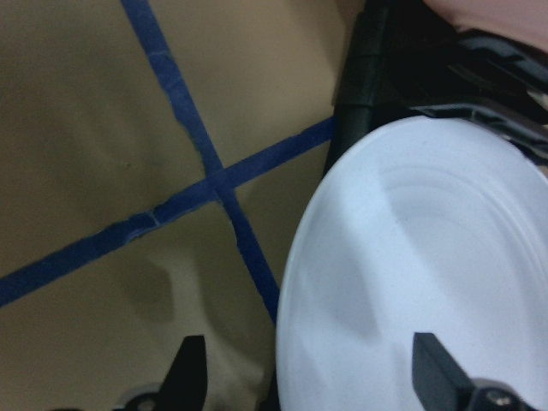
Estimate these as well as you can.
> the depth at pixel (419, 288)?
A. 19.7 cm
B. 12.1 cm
A
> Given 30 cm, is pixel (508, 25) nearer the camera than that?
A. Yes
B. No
A
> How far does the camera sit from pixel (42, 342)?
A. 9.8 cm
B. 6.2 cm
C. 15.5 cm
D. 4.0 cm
C
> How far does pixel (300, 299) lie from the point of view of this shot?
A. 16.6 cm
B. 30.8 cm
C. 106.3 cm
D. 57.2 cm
A
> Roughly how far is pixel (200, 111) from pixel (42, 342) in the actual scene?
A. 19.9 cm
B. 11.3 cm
B
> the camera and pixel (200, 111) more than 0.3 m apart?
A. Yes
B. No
B
